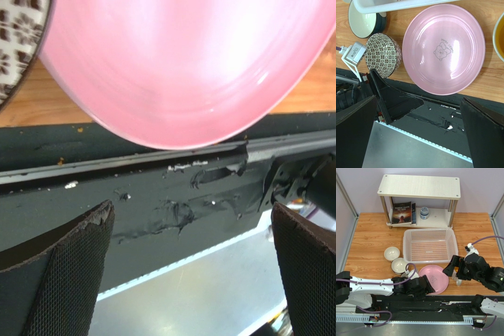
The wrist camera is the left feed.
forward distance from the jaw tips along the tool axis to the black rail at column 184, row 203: 6.2 centimeters
